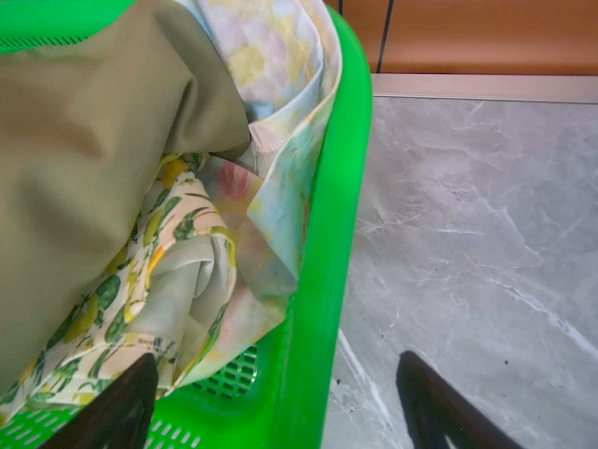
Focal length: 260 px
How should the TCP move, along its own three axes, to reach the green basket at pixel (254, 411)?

0.017 m to the left, 0.093 m down, 0.036 m forward

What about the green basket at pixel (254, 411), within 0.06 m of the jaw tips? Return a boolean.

False

